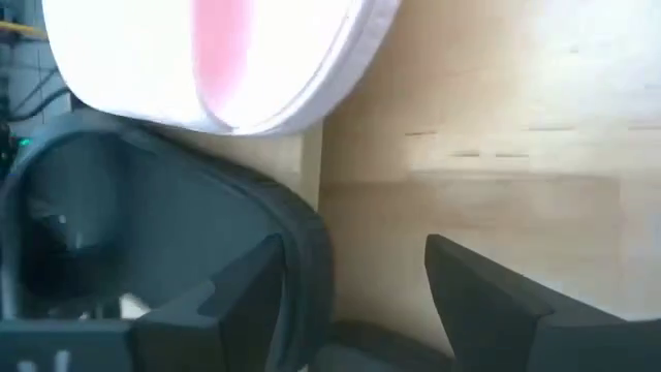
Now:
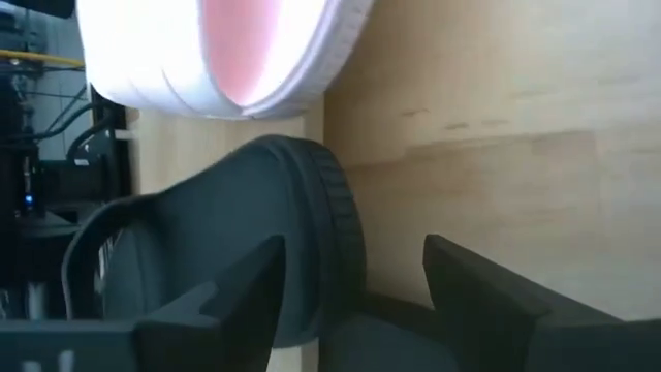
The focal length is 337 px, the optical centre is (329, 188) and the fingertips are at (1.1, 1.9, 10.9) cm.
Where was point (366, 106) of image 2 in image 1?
[366, 119]
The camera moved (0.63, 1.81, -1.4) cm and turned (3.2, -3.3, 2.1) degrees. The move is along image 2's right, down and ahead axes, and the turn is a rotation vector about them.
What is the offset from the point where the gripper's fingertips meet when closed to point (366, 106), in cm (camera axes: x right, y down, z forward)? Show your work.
Same point in image 1: (366, 119)
Lens distortion: small
With the camera's turn undone = (366, 119) rotated by (-3.2, 3.3, -2.1) degrees = (383, 136)
Shift in y = 136 − 106 = 30 px
Pixels from centre = 136 − 188 = -52 px
Depth = (focal length × move down − pixels from centre × move ahead) / shift = (337 × 1.81 − (-52) × (-1.4)) / 30 = (609.97 − 72.8) / 30 = 537.17 / 30 = 17.9 cm
Right of the camera = (x − centre x) × depth / focal length = (366 − 329) × 17.9 / 337 = 2.0 cm
Down from the camera = (y − centre y) × depth / focal length = (106 − 188) × 17.9 / 337 = -4.4 cm
From the fingertips = (right, down, depth) − fingertips = (2.0, -4.4, 17.9) − (1.1, 1.9, 10.9) = (0.9, -6.3, 7.0) cm
Is that point where the fingertips would close? no
